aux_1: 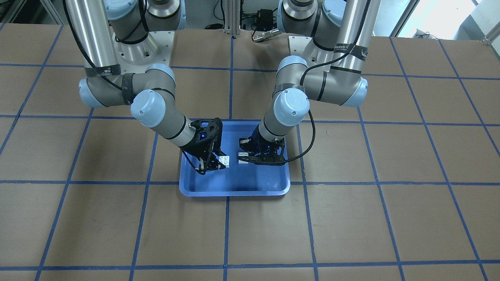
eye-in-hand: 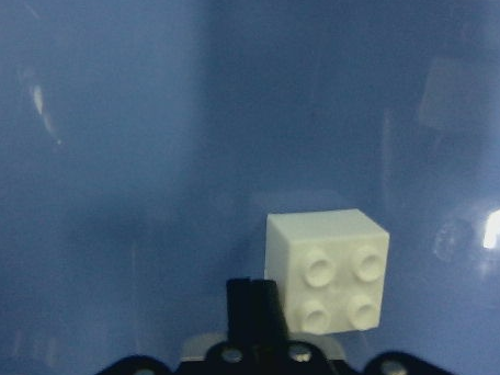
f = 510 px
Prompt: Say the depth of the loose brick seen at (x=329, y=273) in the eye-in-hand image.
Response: about 14.6 cm

